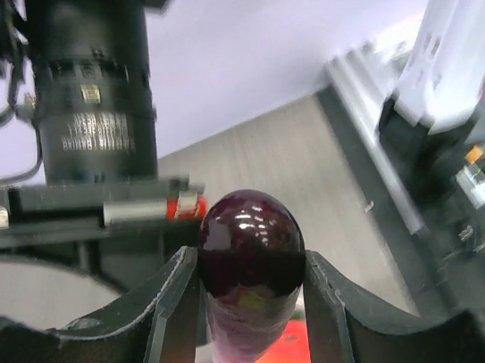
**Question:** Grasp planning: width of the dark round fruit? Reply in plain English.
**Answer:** The real width of the dark round fruit is roughly 1.6 in.

